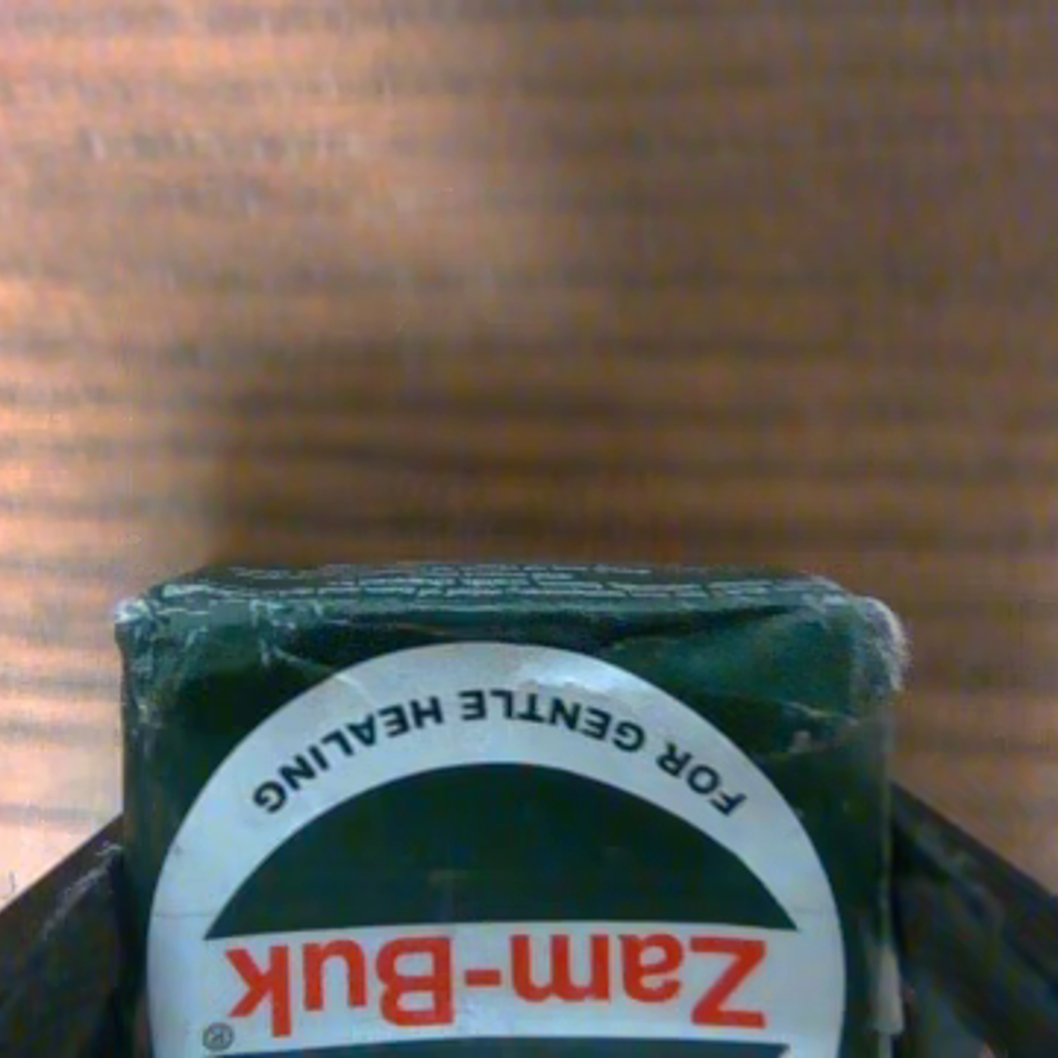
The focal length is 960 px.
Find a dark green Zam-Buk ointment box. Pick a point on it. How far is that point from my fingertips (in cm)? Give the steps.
Where the fingertips would meet: at (480, 875), depth ~ 9.5 cm
Dark green Zam-Buk ointment box: at (506, 783), depth ~ 7.3 cm
Forward = object depth - fingertip depth = 7.3 - 9.5 = -2.2 cm
Right of the fingertips ~ 0.2 cm
Down from the fingertips ~ -1.5 cm
Total distance = sqrt(forward**2 + right**2 + down**2) = sqrt((-2.2)**2 + 0.2**2 + (-1.5)**2) = 2.7 cm
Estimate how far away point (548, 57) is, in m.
0.098
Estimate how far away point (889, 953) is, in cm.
7.7
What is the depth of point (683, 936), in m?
0.073
